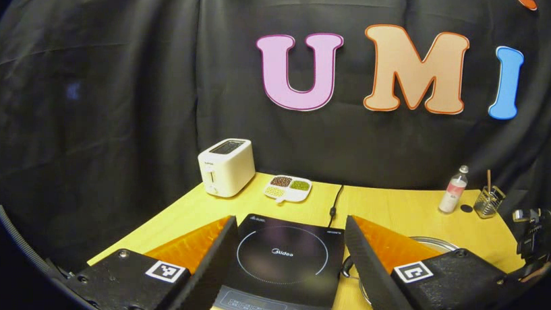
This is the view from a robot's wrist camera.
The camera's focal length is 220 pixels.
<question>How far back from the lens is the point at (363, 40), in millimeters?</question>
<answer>532 mm</answer>
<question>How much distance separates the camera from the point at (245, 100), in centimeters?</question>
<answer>74.1 cm</answer>
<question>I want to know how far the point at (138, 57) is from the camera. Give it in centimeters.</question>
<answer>58.1 cm</answer>
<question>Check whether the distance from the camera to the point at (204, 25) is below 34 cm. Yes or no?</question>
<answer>No</answer>
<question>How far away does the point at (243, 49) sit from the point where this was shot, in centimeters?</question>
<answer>66.9 cm</answer>
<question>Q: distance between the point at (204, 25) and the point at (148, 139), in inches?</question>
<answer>21.5 in</answer>
